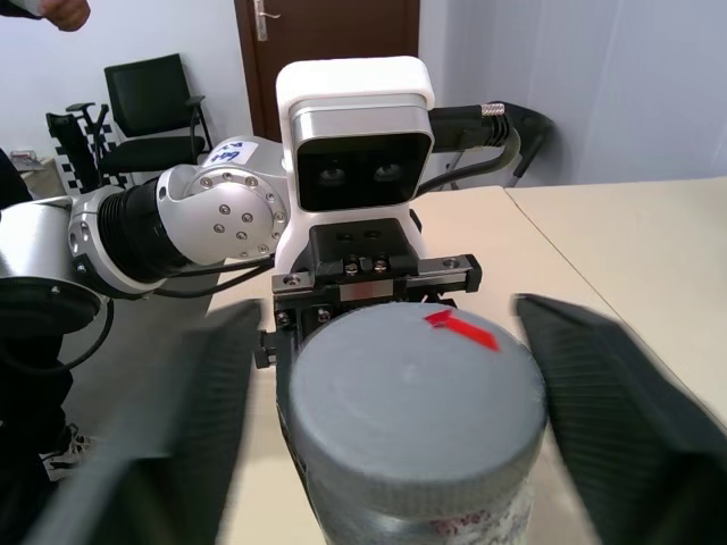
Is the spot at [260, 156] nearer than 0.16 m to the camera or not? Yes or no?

No

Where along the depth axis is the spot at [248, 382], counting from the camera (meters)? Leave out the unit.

0.083

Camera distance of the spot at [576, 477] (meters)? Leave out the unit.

0.072

